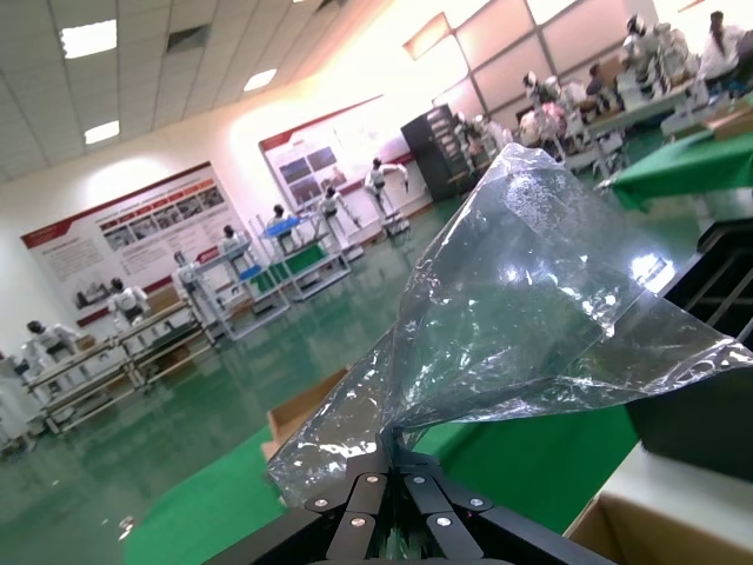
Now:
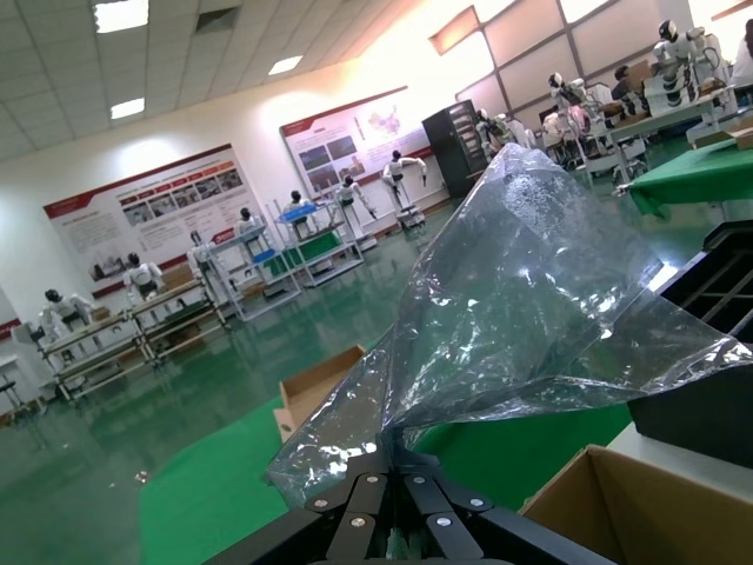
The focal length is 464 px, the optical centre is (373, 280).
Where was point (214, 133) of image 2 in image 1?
[193, 152]
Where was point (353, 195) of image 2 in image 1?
[336, 206]
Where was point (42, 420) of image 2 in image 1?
[31, 456]
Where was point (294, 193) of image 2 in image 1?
[277, 207]
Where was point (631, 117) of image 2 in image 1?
[606, 112]
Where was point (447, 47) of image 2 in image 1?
[420, 53]
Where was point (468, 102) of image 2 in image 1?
[445, 107]
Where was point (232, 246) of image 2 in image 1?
[217, 265]
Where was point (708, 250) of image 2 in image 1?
[703, 251]
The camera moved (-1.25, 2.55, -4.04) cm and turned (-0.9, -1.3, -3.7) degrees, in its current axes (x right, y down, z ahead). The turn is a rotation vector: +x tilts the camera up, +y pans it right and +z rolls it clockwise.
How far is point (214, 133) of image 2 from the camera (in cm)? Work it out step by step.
In image 1: (193, 152)
Lens distortion: small
Without the rotation = (193, 152) rotated by (0.9, 1.3, 3.7) degrees = (213, 134)
Parallax in x = 213 - 214 = -1 px, too small to triangulate
Depth ≈ 791.7 cm
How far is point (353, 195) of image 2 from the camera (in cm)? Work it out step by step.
In image 1: (336, 206)
Lens distortion: small
Without the rotation = (336, 206) rotated by (0.9, 1.3, 3.7) degrees = (352, 197)
Parallax in y = 197 - 195 = 2 px, too small to triangulate
Depth ≈ 801.5 cm
